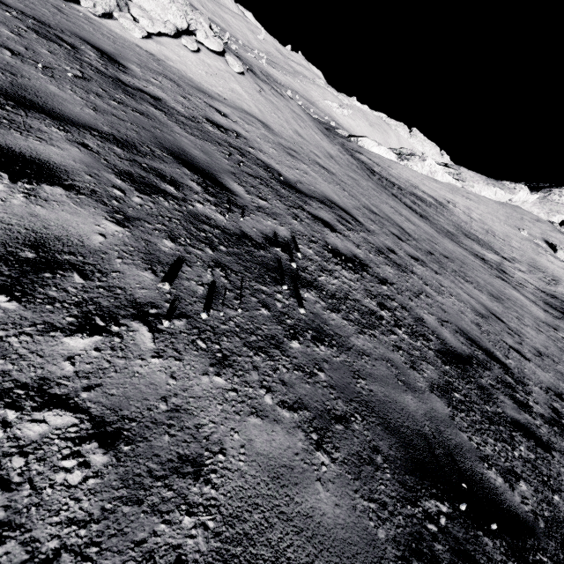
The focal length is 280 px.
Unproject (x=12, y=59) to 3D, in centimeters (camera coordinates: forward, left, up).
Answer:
(313, 299, 247)

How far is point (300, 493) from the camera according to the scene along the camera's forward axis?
1260mm

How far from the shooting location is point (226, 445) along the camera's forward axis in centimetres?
124

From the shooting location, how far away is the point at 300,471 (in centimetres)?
134

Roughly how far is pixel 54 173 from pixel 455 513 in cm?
351

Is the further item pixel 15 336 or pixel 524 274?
pixel 524 274

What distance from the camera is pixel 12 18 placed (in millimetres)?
4188

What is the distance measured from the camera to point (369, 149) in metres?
28.4

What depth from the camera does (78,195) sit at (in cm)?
200

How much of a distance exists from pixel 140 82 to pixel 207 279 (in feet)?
17.6

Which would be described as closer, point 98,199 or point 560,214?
point 98,199

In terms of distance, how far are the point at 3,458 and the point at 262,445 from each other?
93 centimetres

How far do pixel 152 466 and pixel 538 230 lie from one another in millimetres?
42804

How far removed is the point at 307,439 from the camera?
4.94ft

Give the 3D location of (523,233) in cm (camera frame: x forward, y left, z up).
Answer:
(2850, -2445, 485)

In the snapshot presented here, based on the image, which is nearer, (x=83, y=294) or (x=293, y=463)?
(x=293, y=463)

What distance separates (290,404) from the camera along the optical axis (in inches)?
64.1

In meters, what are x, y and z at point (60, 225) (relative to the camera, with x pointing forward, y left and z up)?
(1.72, 1.35, 0.35)

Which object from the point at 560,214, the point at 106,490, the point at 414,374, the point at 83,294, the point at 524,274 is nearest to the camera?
the point at 106,490

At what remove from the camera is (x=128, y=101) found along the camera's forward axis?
4180 millimetres

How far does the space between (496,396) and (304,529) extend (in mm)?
3988

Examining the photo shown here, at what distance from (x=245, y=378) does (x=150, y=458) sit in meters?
0.60

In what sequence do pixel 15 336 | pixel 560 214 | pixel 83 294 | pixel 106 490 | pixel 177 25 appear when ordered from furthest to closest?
1. pixel 560 214
2. pixel 177 25
3. pixel 83 294
4. pixel 15 336
5. pixel 106 490
